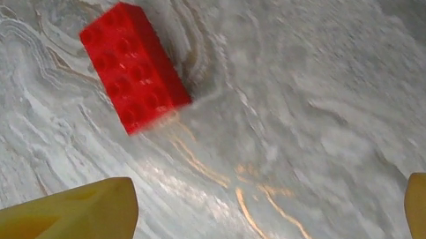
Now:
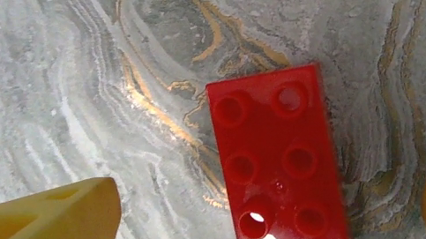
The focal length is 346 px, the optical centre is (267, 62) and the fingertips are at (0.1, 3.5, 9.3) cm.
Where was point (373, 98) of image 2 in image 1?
[172, 14]
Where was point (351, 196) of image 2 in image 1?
[180, 72]
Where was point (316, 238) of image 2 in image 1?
[142, 81]
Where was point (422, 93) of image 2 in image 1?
[192, 1]
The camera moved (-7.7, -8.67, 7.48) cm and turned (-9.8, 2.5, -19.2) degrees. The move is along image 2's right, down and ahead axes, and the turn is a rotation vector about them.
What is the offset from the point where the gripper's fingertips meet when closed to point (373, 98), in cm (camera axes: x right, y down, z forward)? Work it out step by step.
Same point in image 1: (172, 14)
Lens distortion: small
With the camera's turn undone = (172, 14) rotated by (9.8, -2.5, 19.2) degrees = (184, -82)
Parallax in x = 184 - 373 = -189 px
Pixels from centre = 184 - 267 = -83 px
Depth = (focal length × move right - pixels from centre × move ahead) / parallax = (346 × (-7.7) - (-83) × 7.48) / (-189) = (-2664.2 - (-620.84)) / (-189) = -2043.36 / (-189) = 10.8 cm
Right of the camera = (x - centre x) × depth / focal length = (373 - 267) × 10.8 / 346 = 3.3 cm
Down from the camera = (y - centre y) × depth / focal length = (98 - 62) × 10.8 / 346 = 1.1 cm
Offset = (right, down, depth) - fingertips = (3.3, 1.1, 10.8) - (0.1, 3.5, 9.3) = (3.2, -2.4, 1.5) cm
Between the fingers? no
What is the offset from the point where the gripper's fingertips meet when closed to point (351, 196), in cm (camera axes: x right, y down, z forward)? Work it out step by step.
Same point in image 1: (180, 72)
Lens distortion: small
With the camera's turn undone = (180, 72) rotated by (9.8, -2.5, 19.2) degrees = (174, -19)
Parallax in y = -19 - 196 = -215 px
Pixels from centre = -19 - 62 = -81 px
Depth = (focal length × move down - pixels from centre × move ahead) / parallax = (346 × (-8.67) - (-81) × 7.48) / (-215) = (-2999.82 - (-605.88)) / (-215) = -2393.94 / (-215) = 11.1 cm
Right of the camera = (x - centre x) × depth / focal length = (351 - 267) × 11.1 / 346 = 2.7 cm
Down from the camera = (y - centre y) × depth / focal length = (196 - 62) × 11.1 / 346 = 4.3 cm
Offset = (right, down, depth) - fingertips = (2.7, 4.3, 11.1) - (0.1, 3.5, 9.3) = (2.6, 0.8, 1.8) cm
Between the fingers? maybe
